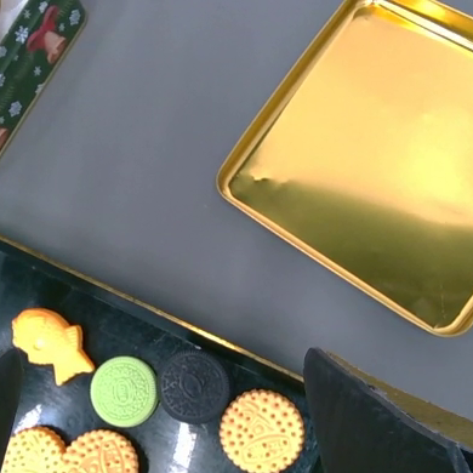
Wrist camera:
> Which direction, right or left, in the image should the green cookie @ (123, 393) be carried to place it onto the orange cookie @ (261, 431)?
Right
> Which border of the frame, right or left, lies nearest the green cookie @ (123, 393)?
Left
